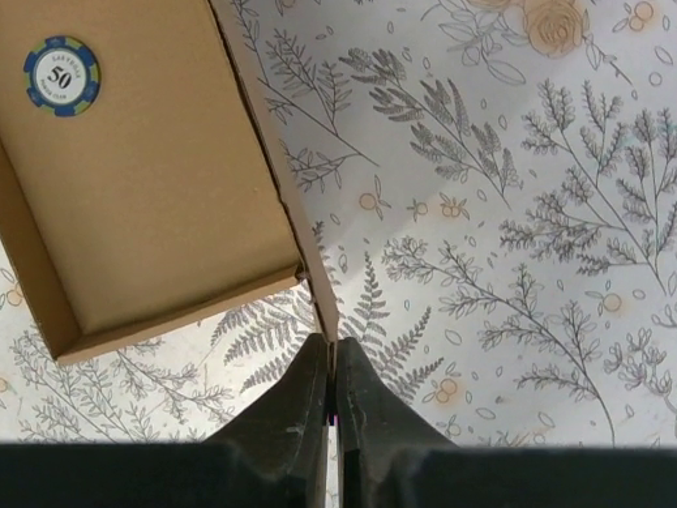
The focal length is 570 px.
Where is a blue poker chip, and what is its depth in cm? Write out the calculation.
Location: (61, 76)
Edges: (61, 35), (61, 116)
Size in the image = 116 - 35 = 81 px
Physical size: about 4.0 cm
Distance from the camera = focal length * physical size / size in the image = 570 * 4.0 / 81 = 28.1 cm
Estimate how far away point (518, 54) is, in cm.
27.5
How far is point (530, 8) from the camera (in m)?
0.272
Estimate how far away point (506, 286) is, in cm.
29.1
